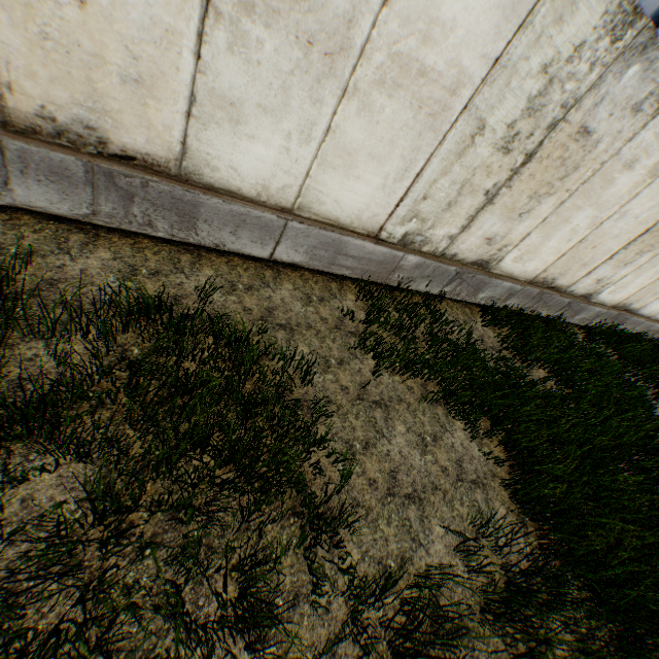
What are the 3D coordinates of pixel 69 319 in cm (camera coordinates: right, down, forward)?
(-198, -7, 251)

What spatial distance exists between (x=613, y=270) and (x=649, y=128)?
3.42 metres

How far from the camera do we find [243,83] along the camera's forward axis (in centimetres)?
270

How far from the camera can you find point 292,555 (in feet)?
8.07

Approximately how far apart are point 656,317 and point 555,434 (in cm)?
846

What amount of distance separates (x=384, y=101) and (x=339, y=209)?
1162 millimetres

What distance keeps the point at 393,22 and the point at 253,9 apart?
1.10 m

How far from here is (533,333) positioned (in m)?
6.29

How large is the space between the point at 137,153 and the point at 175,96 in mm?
622

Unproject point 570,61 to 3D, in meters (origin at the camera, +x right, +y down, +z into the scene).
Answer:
(2.34, -2.60, 3.19)

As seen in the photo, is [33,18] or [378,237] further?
[378,237]

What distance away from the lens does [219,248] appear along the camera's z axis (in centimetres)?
389

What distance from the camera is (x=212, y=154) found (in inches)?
121

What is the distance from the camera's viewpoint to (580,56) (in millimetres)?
3176

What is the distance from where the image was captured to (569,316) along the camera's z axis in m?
7.87

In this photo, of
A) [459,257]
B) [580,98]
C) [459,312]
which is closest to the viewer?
[580,98]

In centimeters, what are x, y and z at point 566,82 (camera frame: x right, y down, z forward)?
(242, -251, 335)

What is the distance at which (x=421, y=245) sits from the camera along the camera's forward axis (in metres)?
4.74

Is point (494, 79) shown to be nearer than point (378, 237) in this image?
Yes

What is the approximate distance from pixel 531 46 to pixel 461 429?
4027 mm

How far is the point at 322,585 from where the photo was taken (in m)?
2.19

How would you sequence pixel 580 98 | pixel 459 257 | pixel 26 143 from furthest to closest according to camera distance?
1. pixel 459 257
2. pixel 580 98
3. pixel 26 143
